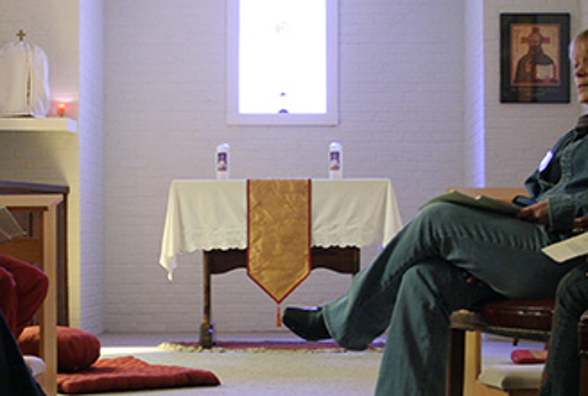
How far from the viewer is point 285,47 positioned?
27.3 ft

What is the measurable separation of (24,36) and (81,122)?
648 millimetres

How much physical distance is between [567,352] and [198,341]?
16.1ft

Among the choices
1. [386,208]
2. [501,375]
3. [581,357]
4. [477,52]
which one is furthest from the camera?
[477,52]

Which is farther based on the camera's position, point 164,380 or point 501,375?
point 164,380

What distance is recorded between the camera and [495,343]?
6888 mm

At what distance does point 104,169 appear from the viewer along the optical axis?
8.18m

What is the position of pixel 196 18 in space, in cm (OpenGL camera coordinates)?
(-70, 128, -827)

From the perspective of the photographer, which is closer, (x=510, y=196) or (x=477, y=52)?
(x=510, y=196)

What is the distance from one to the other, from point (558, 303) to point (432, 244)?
598 mm

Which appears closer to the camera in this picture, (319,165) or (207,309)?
(207,309)

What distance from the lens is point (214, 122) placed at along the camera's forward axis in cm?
822

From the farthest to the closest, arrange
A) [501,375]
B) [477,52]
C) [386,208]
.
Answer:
[477,52], [386,208], [501,375]

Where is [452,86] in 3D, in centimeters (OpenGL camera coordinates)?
(113, 79, -822)

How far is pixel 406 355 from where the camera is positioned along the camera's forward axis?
102 inches

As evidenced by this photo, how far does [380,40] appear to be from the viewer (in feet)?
27.0

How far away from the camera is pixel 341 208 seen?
20.2 feet

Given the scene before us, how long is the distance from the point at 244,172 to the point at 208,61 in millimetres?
840

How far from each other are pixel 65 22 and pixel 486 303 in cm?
536

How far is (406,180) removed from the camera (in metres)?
8.16

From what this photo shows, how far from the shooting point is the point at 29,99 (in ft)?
23.3

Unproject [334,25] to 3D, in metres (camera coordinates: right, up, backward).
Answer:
(0.29, 1.22, -8.24)

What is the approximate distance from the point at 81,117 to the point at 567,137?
5047mm
